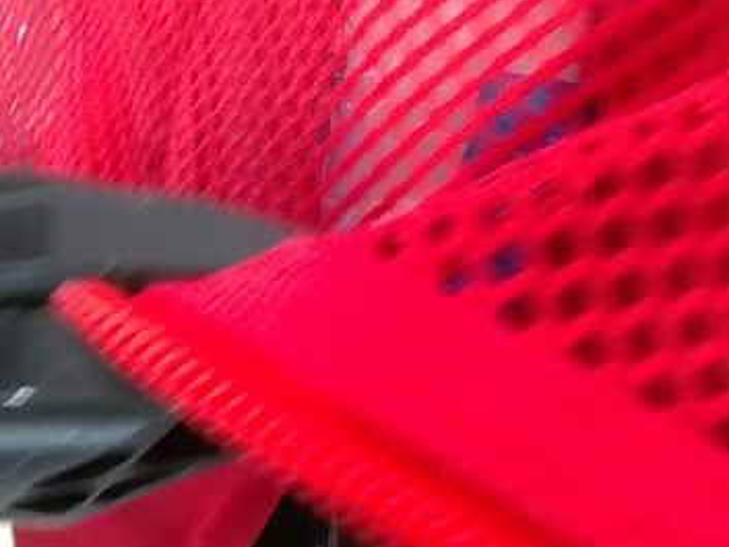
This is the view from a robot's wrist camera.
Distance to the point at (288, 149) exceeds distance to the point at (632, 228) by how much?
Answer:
69 millimetres
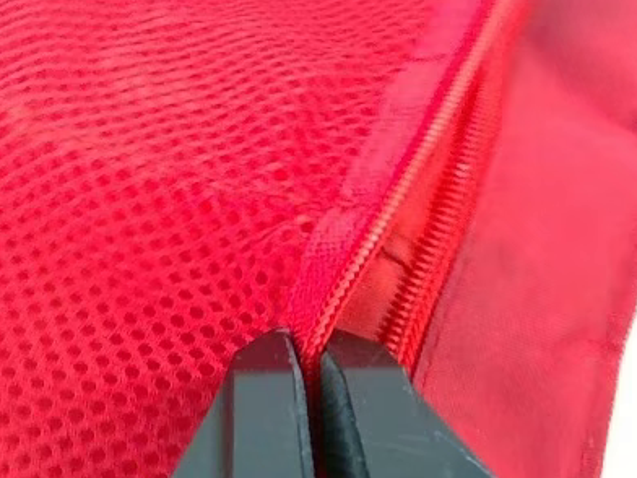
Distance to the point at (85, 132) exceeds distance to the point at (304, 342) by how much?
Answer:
38 millimetres
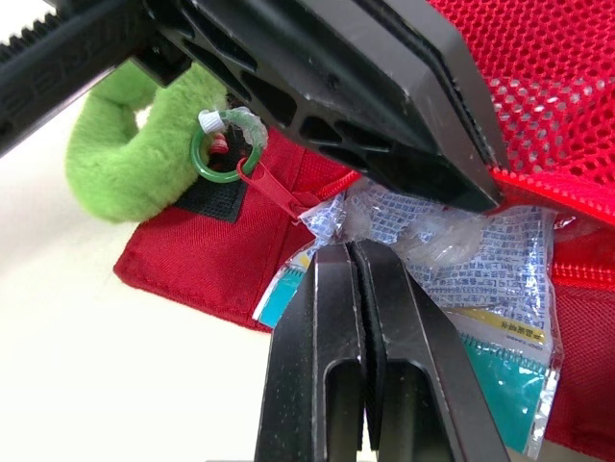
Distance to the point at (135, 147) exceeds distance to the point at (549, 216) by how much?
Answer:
58 millimetres
